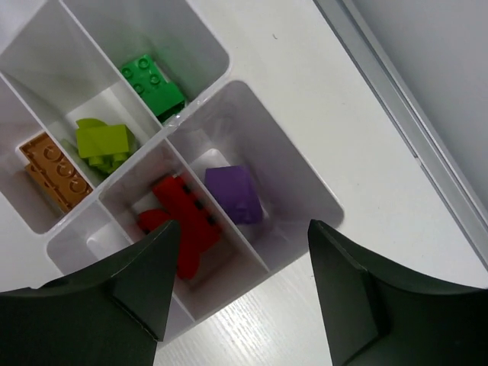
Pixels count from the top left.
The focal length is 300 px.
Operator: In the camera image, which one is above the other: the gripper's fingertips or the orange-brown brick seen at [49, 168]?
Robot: The orange-brown brick seen at [49, 168]
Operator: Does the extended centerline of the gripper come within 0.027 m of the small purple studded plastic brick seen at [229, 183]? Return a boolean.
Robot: False
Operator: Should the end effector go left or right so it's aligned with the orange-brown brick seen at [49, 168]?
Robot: left
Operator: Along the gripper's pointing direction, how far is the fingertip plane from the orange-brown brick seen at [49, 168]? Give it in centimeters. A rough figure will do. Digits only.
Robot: 8
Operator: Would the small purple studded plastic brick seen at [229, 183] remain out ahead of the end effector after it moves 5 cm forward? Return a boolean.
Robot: True
